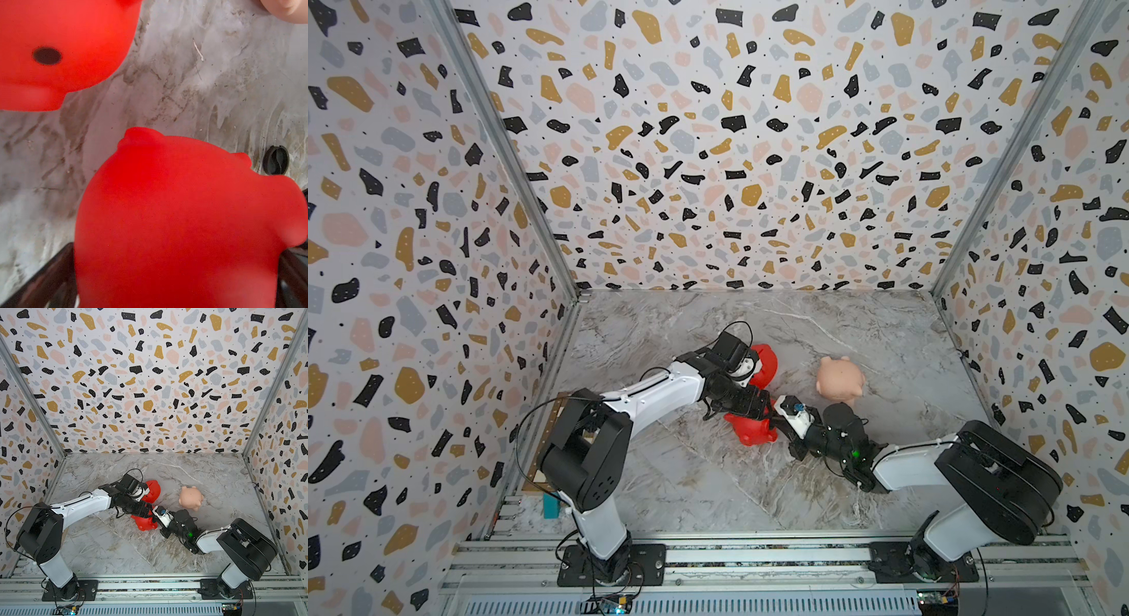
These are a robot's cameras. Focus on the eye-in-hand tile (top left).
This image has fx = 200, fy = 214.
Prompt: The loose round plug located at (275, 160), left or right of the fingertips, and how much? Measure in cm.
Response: right 11.3 cm

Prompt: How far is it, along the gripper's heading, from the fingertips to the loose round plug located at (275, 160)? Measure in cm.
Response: approx. 12.5 cm

